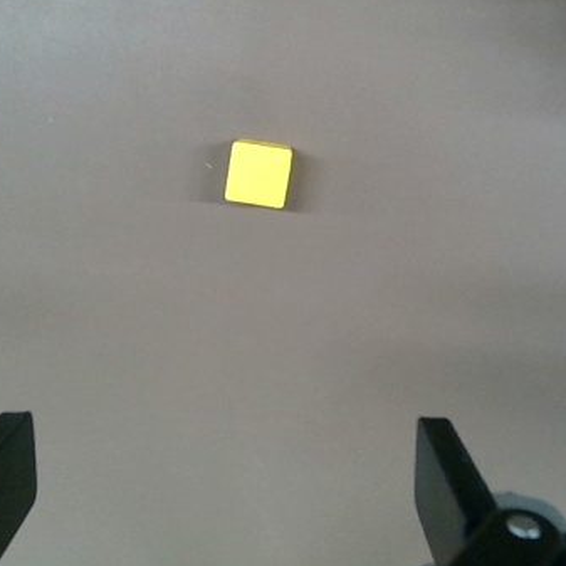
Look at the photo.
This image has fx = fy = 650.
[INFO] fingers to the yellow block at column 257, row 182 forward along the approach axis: 15.0 inches
